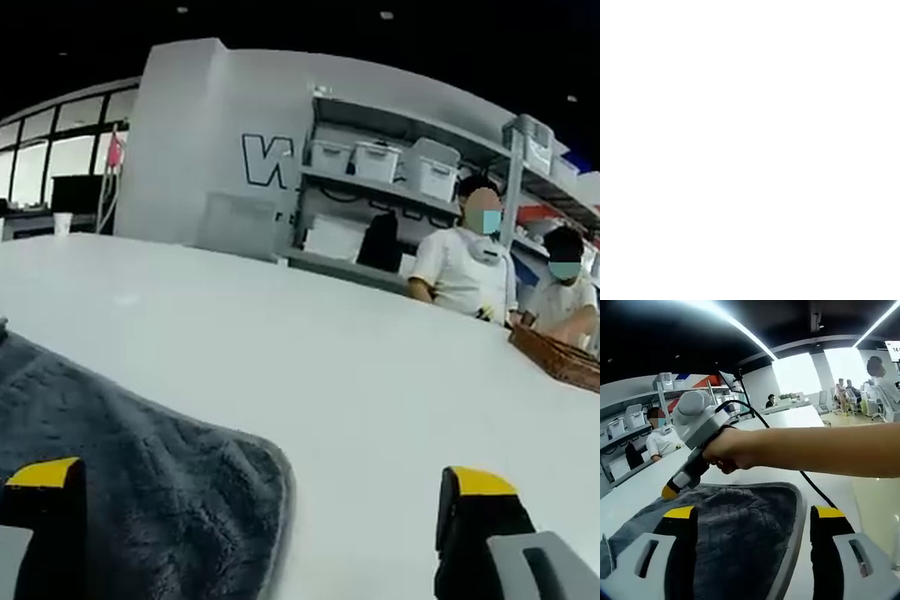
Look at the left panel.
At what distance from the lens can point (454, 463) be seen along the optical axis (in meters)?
0.202

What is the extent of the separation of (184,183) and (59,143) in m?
2.625

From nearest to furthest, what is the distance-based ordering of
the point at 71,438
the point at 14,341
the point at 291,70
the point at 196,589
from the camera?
1. the point at 196,589
2. the point at 71,438
3. the point at 14,341
4. the point at 291,70

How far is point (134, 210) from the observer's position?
2.387 m

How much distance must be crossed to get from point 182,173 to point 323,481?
2664mm

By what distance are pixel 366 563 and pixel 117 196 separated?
2971 millimetres

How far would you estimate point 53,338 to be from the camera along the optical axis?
23.6 centimetres

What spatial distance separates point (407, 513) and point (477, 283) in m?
1.190

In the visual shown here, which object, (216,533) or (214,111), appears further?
(214,111)

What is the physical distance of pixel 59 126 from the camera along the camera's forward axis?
9.460ft

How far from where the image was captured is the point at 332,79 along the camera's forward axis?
2247 millimetres

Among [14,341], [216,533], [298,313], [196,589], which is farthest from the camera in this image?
[298,313]

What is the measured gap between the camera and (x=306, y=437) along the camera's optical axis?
0.207 metres

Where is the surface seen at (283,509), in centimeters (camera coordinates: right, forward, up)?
(-0.5, 13.0, -10.3)

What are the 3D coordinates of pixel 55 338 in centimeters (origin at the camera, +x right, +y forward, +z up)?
(-23.8, 23.6, -3.3)

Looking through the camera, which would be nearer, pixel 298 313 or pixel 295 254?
pixel 298 313

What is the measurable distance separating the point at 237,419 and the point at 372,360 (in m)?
0.217

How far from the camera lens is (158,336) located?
0.304 metres

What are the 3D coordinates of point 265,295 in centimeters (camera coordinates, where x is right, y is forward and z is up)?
(-6.2, 57.2, 0.8)

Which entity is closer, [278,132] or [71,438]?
[71,438]

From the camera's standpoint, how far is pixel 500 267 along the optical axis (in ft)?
3.752

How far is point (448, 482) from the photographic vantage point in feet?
0.289

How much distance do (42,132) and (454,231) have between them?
514.3cm
